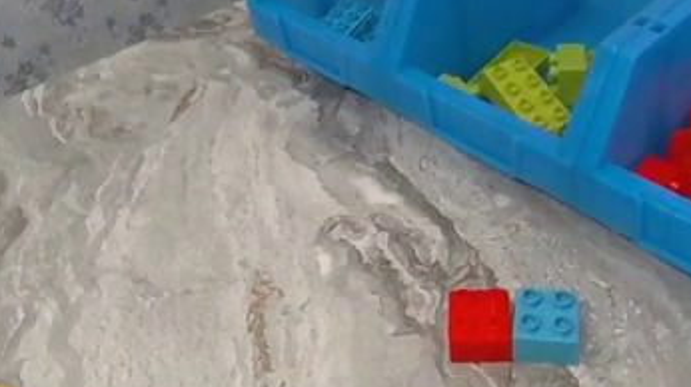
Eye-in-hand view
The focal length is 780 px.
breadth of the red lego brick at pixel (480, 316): 3.2 centimetres
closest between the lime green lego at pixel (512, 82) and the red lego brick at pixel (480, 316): the red lego brick
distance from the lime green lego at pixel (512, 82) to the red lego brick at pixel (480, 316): 18.2 centimetres
